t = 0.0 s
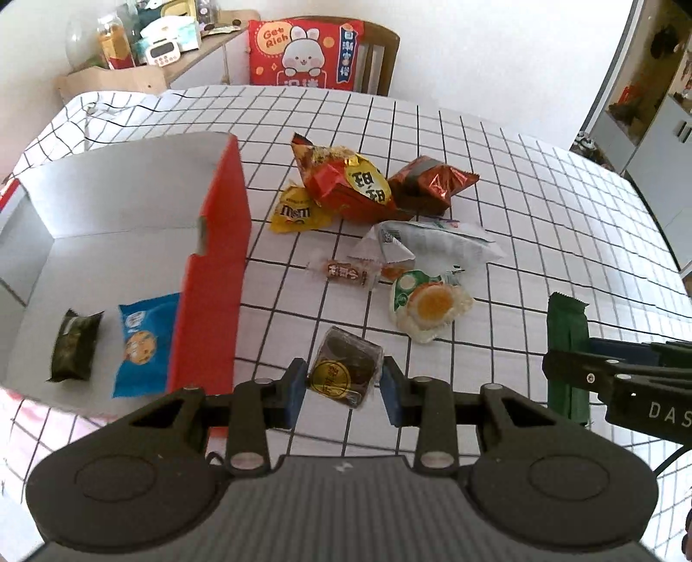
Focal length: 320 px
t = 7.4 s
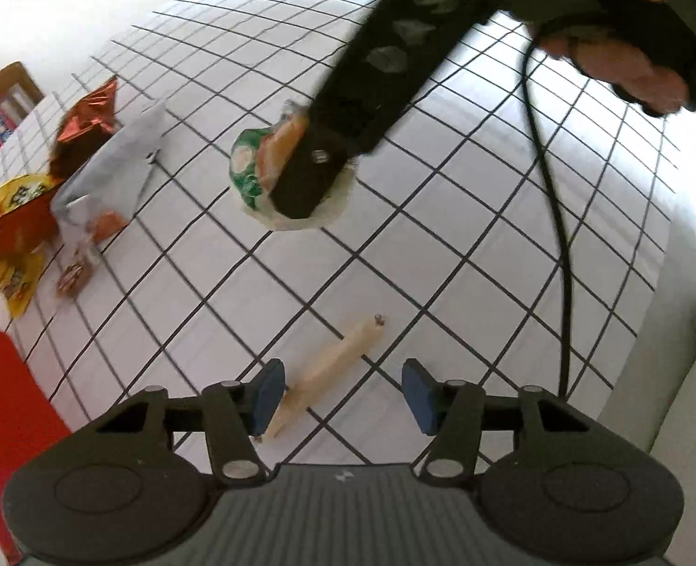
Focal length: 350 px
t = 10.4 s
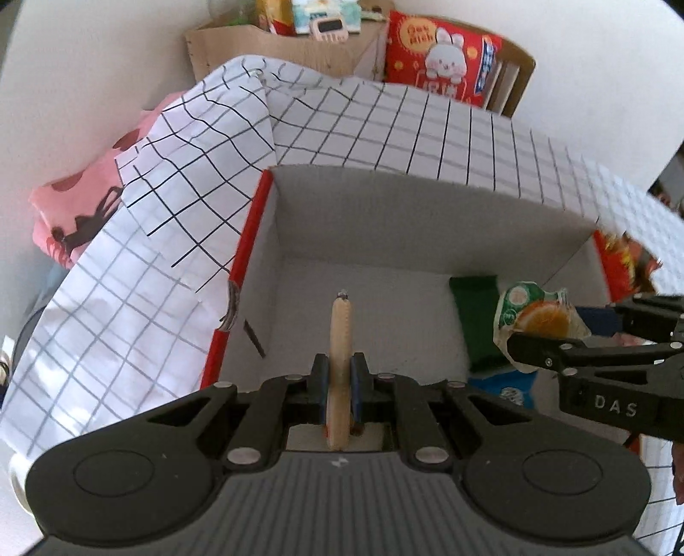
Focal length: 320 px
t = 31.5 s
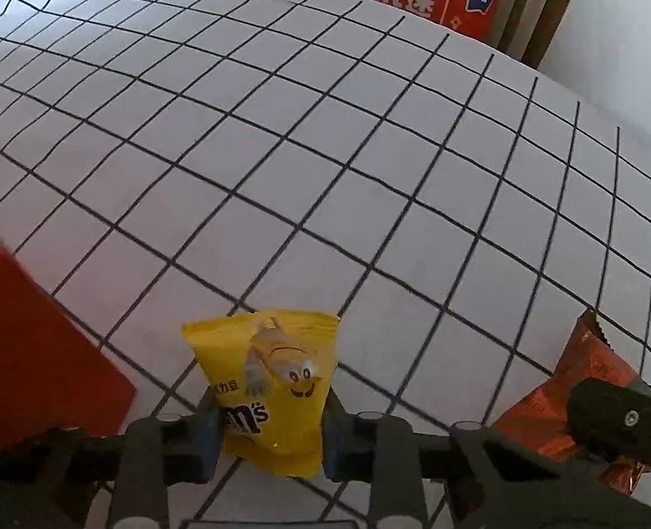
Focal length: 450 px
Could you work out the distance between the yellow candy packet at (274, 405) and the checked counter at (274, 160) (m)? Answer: 0.146 m
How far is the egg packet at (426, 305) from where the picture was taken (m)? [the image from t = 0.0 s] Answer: 0.245 m
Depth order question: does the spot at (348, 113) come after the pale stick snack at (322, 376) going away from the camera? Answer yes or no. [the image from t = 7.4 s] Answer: no
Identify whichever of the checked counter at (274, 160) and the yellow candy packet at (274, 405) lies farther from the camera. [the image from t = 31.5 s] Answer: the checked counter
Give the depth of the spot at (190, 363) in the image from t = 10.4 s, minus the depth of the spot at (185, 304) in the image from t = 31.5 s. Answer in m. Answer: 0.065 m
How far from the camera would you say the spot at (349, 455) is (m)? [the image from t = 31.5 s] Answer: 0.092 m
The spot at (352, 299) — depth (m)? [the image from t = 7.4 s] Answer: 0.183 m
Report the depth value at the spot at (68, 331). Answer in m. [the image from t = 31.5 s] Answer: 0.103 m
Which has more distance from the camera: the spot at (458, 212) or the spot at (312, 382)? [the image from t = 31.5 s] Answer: the spot at (458, 212)
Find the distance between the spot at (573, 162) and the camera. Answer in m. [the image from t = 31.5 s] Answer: 0.258 m
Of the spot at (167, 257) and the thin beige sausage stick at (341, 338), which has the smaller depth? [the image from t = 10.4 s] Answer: the thin beige sausage stick at (341, 338)
